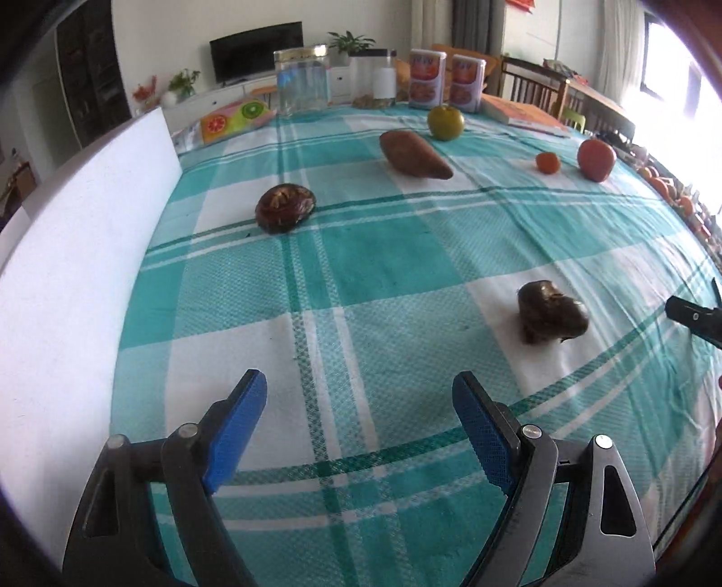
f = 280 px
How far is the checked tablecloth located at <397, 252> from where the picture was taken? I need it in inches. 6.8 inches
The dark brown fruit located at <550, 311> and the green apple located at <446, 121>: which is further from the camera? The green apple
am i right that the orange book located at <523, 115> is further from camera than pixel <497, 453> Yes
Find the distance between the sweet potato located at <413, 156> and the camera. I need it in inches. 8.5 inches
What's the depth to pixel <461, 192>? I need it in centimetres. 21.9 centimetres
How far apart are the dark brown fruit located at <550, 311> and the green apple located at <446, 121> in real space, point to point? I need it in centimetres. 27.5 centimetres
